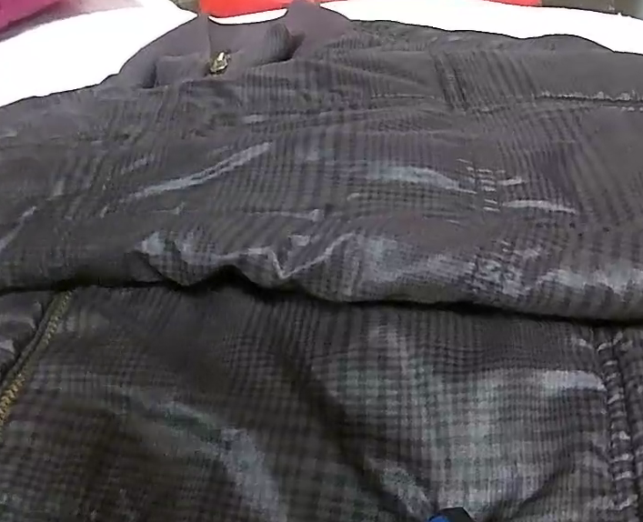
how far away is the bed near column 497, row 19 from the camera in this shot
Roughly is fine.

About 0.39 metres

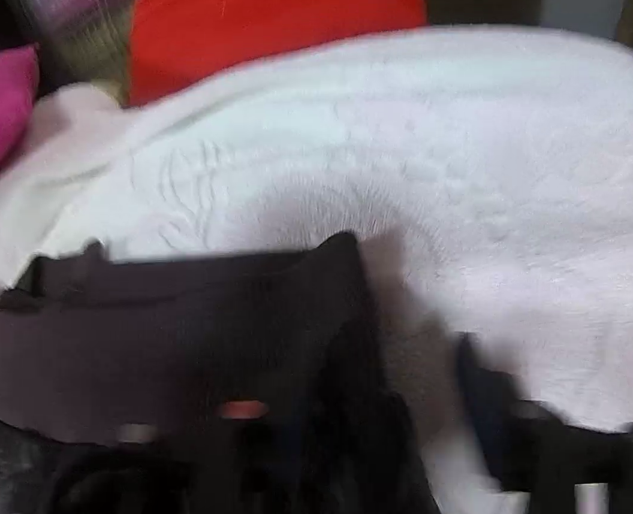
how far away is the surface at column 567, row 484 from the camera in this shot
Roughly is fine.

About 0.05 metres

